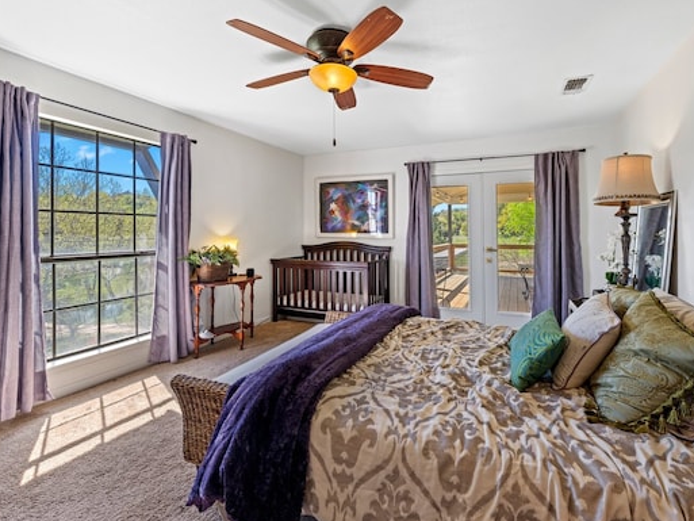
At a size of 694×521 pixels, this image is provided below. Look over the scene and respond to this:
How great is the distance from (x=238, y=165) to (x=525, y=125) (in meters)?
3.36

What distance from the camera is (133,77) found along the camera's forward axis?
2780 millimetres

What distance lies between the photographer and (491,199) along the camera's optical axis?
4.18 meters

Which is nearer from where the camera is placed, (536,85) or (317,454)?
(317,454)

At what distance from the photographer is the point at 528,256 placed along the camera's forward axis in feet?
13.2

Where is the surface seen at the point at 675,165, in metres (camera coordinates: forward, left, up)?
(2.05, -2.16, 0.62)

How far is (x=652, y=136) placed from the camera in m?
2.41

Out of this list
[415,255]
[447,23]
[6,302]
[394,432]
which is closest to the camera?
[394,432]

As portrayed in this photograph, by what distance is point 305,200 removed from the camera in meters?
5.39

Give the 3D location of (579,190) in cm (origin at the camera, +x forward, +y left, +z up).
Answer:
(371, -269, 81)

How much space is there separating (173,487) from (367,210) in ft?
12.5

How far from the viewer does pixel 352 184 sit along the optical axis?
5009 mm

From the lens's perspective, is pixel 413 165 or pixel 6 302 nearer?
pixel 6 302

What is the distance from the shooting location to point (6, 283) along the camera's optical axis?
7.79 feet

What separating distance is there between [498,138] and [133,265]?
421cm

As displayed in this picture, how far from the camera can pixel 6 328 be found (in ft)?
7.82

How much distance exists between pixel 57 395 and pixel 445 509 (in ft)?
9.88

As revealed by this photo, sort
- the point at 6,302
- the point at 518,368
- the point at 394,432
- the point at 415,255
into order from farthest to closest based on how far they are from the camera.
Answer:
the point at 415,255 > the point at 6,302 > the point at 518,368 > the point at 394,432

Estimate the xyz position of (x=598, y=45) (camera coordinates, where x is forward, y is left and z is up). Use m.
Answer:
(2.05, -1.63, 1.39)

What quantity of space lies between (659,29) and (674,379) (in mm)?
2100

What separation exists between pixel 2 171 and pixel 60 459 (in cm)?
178

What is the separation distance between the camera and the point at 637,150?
273cm

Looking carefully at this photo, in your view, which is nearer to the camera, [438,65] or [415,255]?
[438,65]
